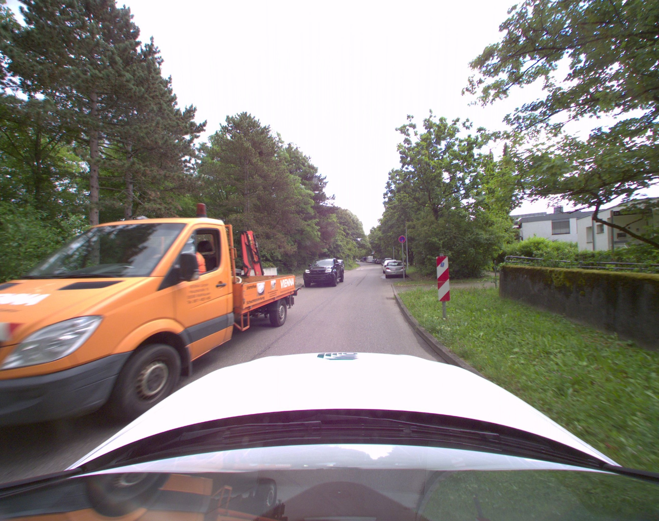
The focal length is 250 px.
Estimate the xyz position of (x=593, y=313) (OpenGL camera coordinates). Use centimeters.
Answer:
(459, -94, -436)

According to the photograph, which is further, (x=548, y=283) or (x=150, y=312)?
(x=548, y=283)

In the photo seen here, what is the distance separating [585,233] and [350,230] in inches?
2289

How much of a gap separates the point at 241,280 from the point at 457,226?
14447mm

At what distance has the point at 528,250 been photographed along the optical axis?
15.7 m

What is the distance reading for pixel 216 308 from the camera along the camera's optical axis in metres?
3.65

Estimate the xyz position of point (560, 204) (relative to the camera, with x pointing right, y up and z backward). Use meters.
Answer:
(6.14, 1.45, -6.68)

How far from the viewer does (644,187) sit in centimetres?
600

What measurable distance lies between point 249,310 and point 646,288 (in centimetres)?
624

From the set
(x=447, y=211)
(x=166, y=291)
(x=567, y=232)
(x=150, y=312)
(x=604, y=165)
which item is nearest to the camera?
(x=150, y=312)

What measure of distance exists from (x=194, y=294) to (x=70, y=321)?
1135 mm

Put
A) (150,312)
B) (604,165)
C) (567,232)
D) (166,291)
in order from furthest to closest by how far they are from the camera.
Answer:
1. (567,232)
2. (604,165)
3. (166,291)
4. (150,312)

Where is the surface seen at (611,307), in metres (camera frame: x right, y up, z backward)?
(4.55, -0.79, -4.05)

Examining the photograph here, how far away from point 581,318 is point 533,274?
160 centimetres

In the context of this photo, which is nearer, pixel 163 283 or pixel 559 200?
pixel 163 283

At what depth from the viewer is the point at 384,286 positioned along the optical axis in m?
14.4

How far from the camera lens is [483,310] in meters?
5.68

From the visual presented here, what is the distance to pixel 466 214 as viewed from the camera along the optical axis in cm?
1348

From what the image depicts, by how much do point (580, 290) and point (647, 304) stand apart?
1.03m

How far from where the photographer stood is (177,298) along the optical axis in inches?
116

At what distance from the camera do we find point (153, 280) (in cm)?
279

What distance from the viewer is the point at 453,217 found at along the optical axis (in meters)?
16.1
